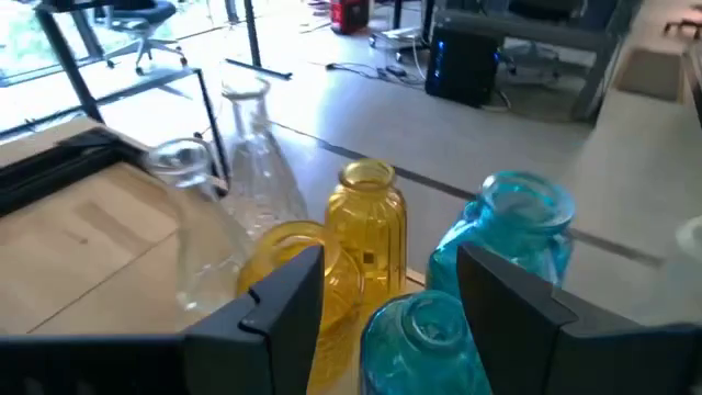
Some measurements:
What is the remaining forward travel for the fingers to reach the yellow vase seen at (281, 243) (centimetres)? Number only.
7.4
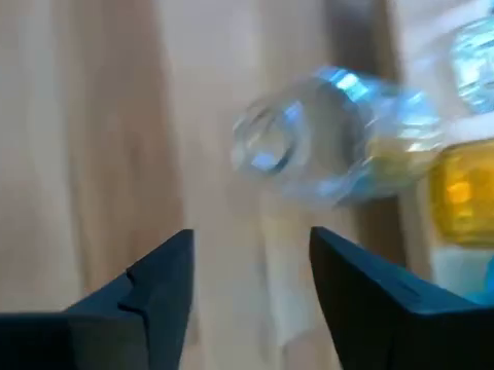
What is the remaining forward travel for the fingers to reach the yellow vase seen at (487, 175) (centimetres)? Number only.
5.9
